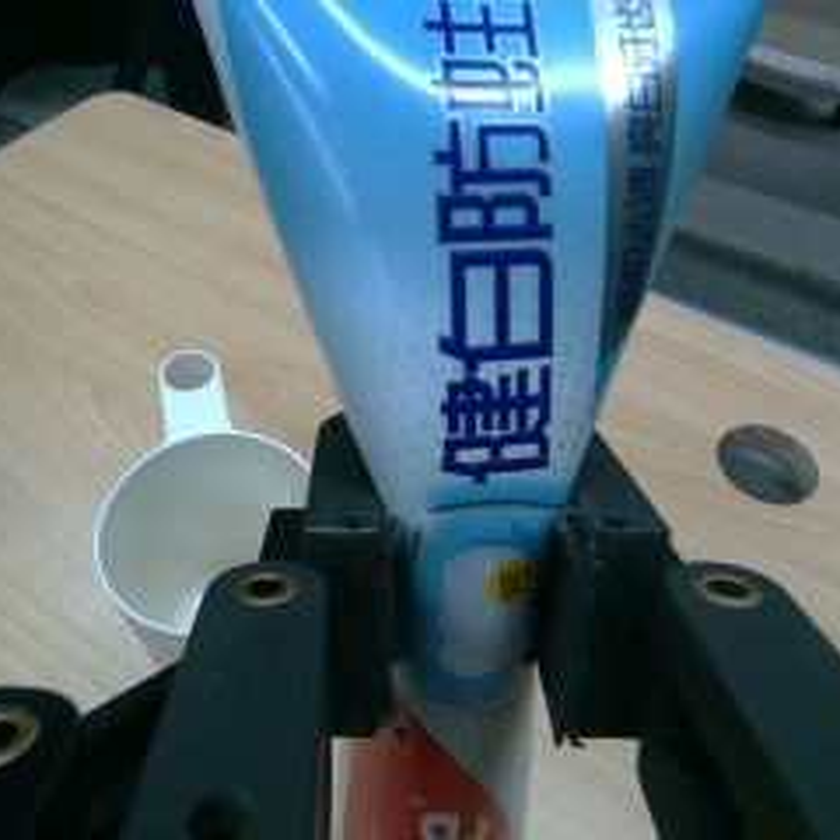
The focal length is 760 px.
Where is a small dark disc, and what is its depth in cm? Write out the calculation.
Pixel: (768, 467)
Opposite edges: (719, 463), (813, 463)
Apparent size = 813 - 719 = 94 px
Real size ≈ 4.9 cm
Distance from the camera = focal length × real size / apparent size = 760 × 4.9 / 94 = 39.6 cm
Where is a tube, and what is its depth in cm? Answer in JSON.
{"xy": [484, 264], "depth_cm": 6.9}
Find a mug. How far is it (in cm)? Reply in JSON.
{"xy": [190, 526], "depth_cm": 29.6}
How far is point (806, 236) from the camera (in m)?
1.409
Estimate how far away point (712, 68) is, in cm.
6.9
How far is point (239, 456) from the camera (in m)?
0.276
